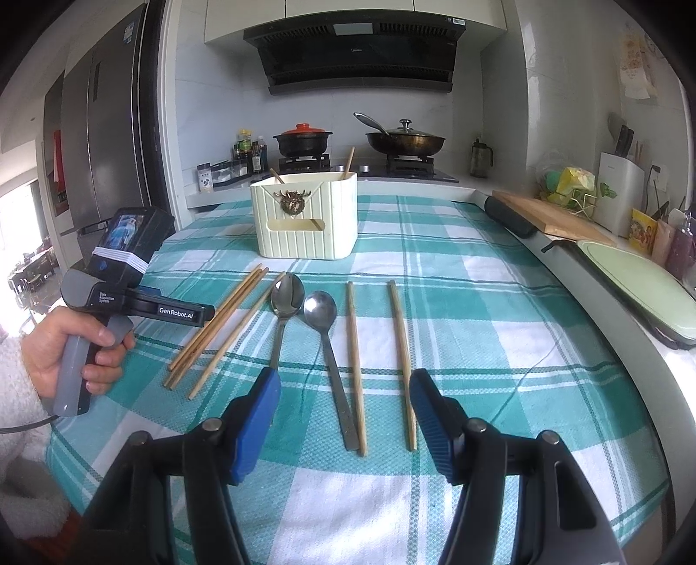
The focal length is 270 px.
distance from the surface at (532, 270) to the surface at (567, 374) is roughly 245 mm
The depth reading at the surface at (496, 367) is 219 mm.
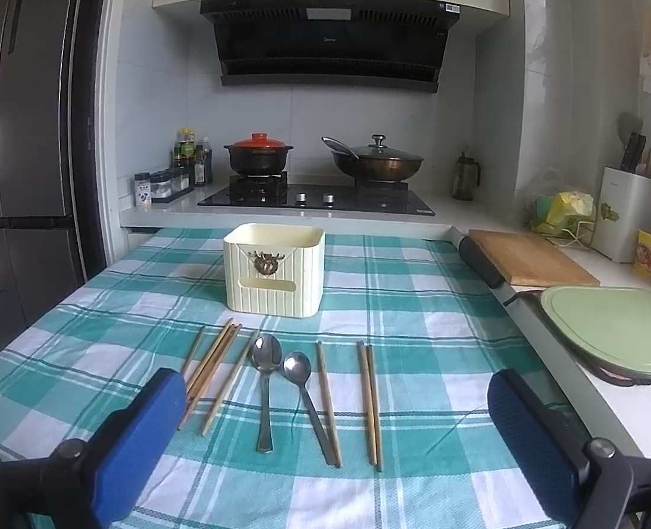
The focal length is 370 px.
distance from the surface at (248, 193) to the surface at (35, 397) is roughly 991 mm
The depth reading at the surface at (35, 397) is 352 mm.
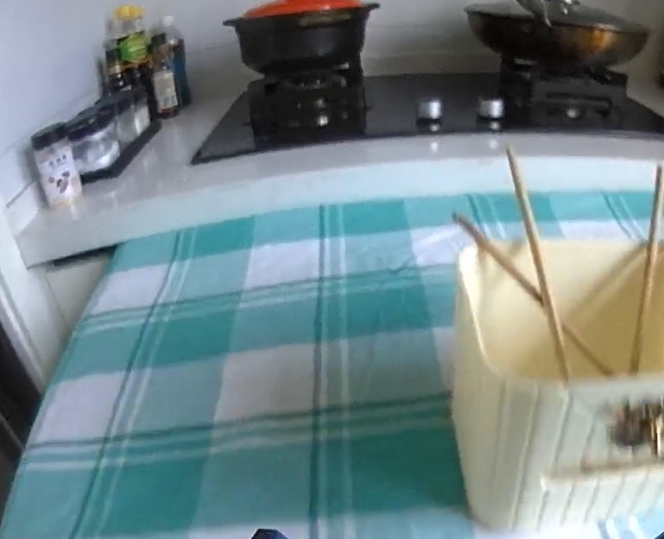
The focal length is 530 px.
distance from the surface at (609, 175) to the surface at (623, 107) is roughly 293 mm
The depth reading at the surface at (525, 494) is 248 mm.
